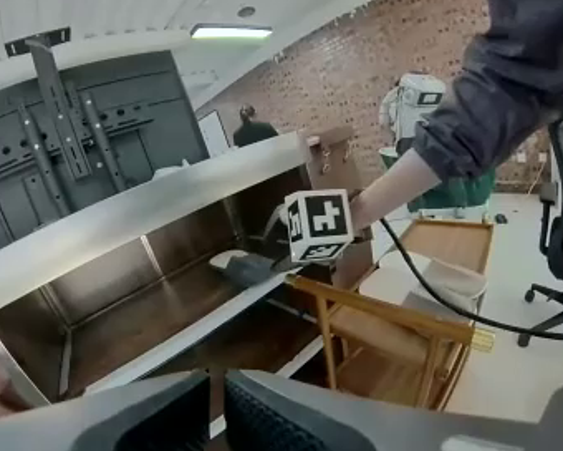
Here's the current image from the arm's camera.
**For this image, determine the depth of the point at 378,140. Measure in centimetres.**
The z-distance from the camera to the point at 378,140 is 351.6 centimetres.

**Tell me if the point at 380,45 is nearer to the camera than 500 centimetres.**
Yes

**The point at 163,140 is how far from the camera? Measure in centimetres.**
Seen from the camera, the point at 163,140 lies at a depth of 98.6 centimetres.

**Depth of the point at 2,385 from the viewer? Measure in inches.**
Seen from the camera, the point at 2,385 lies at a depth of 7.7 inches.

